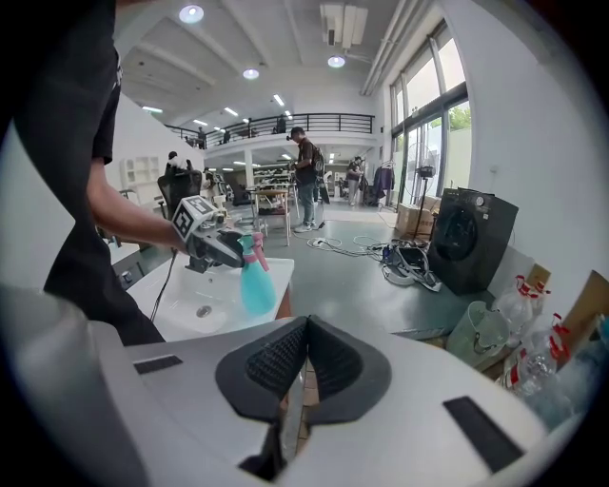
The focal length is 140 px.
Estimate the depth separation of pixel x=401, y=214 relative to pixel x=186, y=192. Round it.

1.0 m

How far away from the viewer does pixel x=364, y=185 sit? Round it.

5.3 m

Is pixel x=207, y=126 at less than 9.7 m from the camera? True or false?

True

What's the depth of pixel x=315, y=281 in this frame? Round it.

1.3 m

